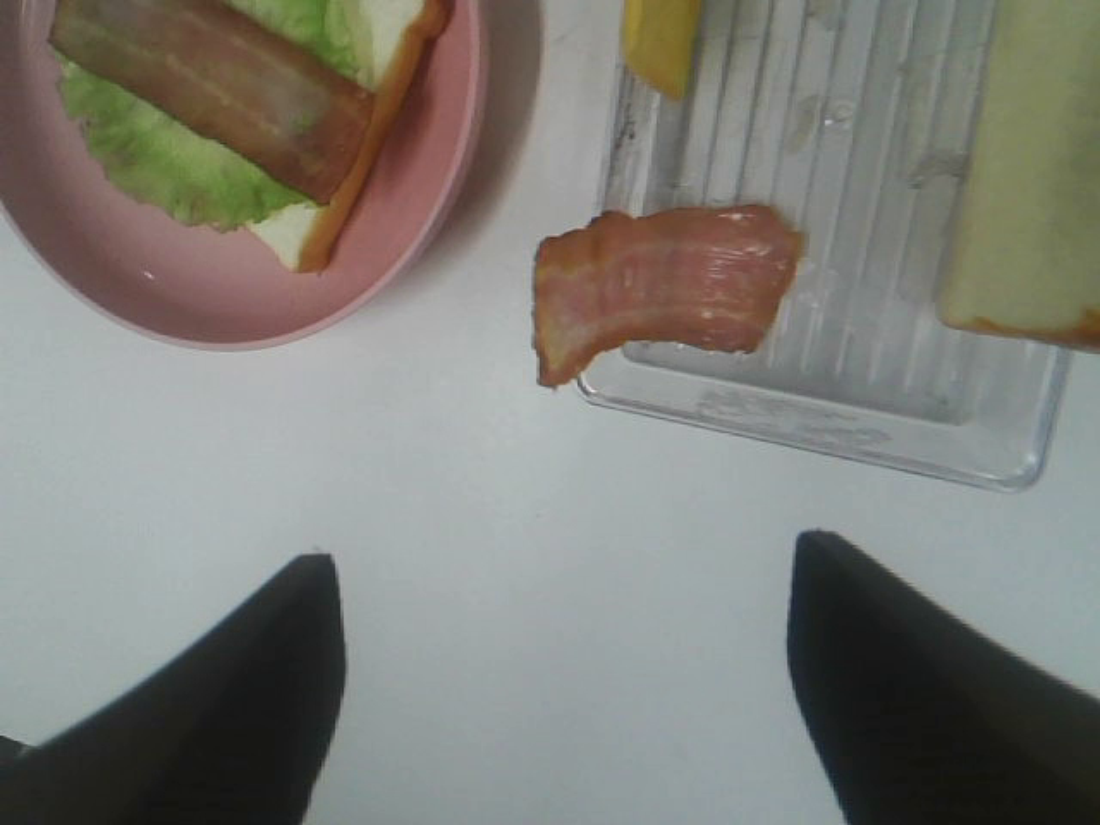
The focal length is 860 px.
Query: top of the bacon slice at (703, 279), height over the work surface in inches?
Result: 3.6 inches.
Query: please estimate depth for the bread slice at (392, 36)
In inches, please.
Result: 11.1 inches.
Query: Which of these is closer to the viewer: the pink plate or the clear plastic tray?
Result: The clear plastic tray.
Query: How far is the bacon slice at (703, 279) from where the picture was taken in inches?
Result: 11.2 inches.
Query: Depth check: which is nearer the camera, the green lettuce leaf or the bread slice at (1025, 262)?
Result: The bread slice.
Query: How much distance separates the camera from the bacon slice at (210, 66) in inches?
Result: 11.5 inches.
